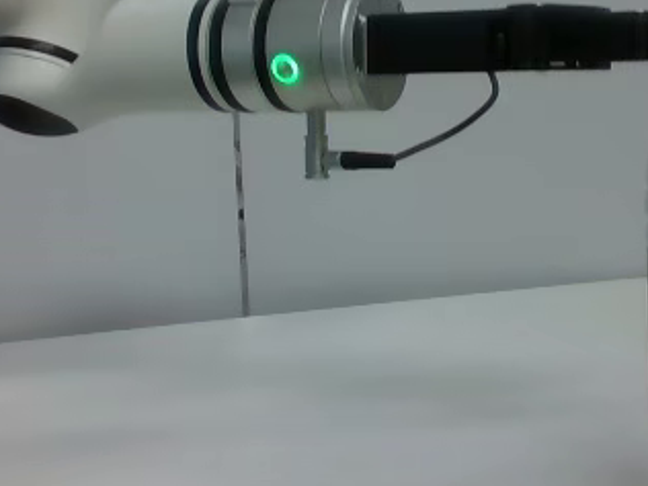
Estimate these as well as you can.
What depth would a depth sensor at the camera report for the point at [253, 193] (mm)? Leave out the unit.

895

Say how far the point at [310, 308] is from the point at [230, 292]. Give it in mm. Leave out the unit.

60

Where along the depth axis is the point at [230, 292], counting from the camera (mm)? Leave out the unit.

907

Checking: how far is the point at [201, 148] from my camera right now (mm)? Leave out the unit.

883

At what distance from the camera does the point at [511, 333] appear (mm)? Leave out the unit.

812

I'd like the distance from the camera to the point at [199, 183]. Give it in mm. Leave out the unit.

888

